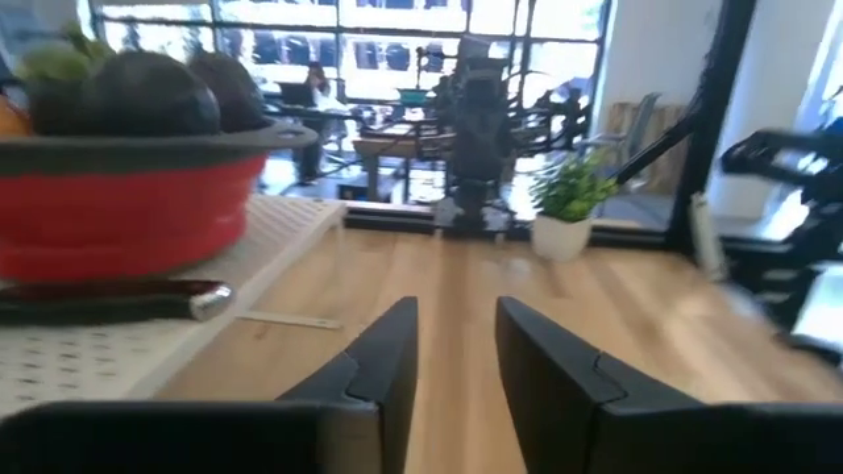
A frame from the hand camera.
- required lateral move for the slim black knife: left
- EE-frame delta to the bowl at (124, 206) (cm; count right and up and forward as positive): -14.8, 0.4, 9.1
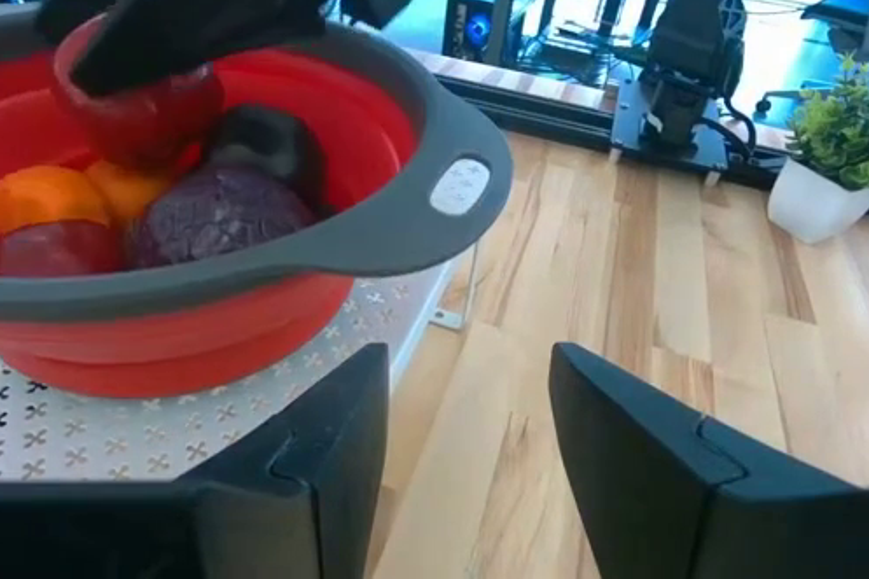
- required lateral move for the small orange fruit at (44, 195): left
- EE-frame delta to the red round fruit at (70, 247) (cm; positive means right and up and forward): -12.5, 0.0, 7.5
